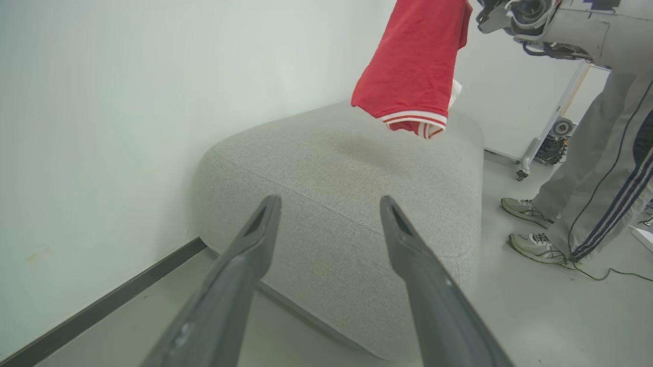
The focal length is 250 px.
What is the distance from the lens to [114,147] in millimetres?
393

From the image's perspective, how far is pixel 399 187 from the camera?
426 mm

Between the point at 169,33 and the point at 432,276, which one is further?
the point at 169,33

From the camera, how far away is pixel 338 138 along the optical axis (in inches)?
21.41

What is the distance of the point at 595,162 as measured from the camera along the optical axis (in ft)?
2.493

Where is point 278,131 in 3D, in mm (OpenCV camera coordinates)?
(-109, -141, 548)

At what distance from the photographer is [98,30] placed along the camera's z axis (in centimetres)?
31.5

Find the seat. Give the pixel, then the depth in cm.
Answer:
(347, 168), 45.1 cm

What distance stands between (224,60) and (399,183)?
16.99 inches

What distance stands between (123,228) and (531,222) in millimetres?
1454

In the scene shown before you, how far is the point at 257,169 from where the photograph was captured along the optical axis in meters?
0.444

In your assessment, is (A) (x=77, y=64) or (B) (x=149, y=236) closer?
(A) (x=77, y=64)

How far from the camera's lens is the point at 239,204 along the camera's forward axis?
0.449 m

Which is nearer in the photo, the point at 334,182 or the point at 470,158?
the point at 334,182

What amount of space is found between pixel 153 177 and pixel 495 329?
872mm

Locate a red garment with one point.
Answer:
(411, 66)

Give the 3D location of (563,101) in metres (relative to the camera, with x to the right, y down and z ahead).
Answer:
(1.343, -0.538, 1.343)

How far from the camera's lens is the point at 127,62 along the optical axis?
1.186 ft

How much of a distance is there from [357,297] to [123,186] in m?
0.454
